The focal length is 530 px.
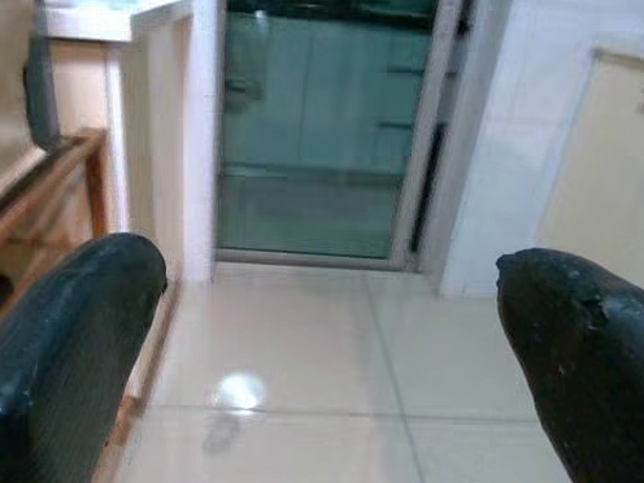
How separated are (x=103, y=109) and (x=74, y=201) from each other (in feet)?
0.49

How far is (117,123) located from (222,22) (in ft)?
1.78

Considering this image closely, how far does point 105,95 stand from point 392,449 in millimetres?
817

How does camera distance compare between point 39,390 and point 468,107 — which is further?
point 468,107

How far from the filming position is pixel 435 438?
1084 millimetres

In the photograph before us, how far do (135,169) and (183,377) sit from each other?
1.682 ft

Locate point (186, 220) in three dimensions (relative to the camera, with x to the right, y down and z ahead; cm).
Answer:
(-34.4, -5.4, 131.1)

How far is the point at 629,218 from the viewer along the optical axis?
1113mm

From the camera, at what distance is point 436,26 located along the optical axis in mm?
1320

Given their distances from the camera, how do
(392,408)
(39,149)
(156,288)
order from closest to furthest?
(156,288) → (39,149) → (392,408)

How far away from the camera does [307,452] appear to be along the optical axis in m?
1.01

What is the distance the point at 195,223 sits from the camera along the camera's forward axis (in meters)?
1.32

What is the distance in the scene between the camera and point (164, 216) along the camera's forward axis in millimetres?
1066

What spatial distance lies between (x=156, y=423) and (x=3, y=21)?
0.80m

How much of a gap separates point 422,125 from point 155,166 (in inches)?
30.04

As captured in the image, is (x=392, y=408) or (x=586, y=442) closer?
(x=586, y=442)

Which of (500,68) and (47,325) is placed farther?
(500,68)

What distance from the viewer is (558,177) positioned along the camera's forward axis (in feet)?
4.41

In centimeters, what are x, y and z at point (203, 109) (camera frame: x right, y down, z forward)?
(-27.8, -30.6, 119.8)

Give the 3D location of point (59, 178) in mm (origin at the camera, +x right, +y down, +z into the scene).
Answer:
(-317, -75, 610)

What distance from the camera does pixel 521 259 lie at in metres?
0.10

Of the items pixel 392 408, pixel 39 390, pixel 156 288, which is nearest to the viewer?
pixel 39 390

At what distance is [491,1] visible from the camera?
1.26m
